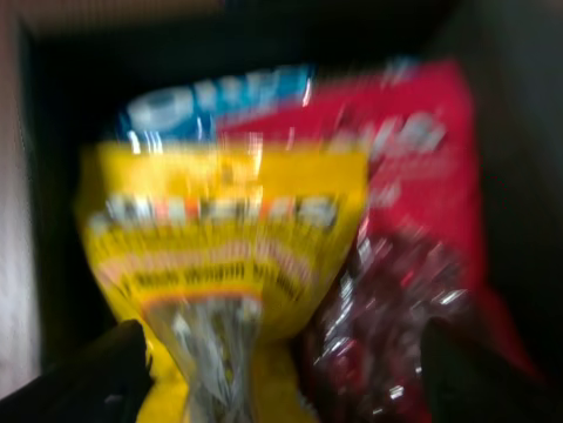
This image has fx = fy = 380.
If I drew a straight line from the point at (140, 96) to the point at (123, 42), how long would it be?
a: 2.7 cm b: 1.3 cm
a
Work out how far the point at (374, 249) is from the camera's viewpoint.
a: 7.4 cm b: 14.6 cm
b
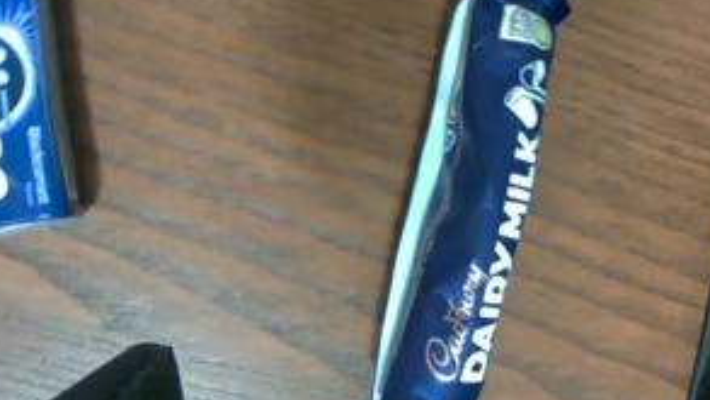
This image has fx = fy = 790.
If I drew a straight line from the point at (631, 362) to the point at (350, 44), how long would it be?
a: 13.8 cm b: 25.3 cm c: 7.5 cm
a
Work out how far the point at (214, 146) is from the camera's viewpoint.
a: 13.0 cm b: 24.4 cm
b
